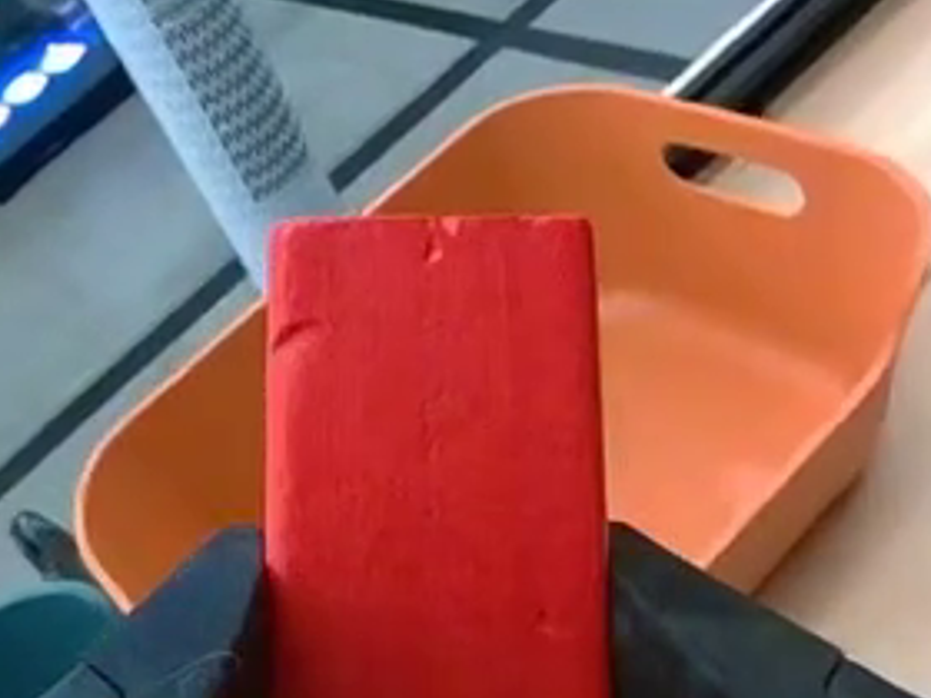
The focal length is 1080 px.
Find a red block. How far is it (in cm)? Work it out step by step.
Location: (437, 553)
Edge pixels: (267, 566), (606, 566)
Apparent span = 606 − 267 = 339 px
Real span ≈ 2.9 cm
Distance = focal length × real span / apparent span = 1080 × 2.9 / 339 = 9.2 cm
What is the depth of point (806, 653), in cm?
7.6
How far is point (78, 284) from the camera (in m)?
2.180
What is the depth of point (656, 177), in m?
0.323
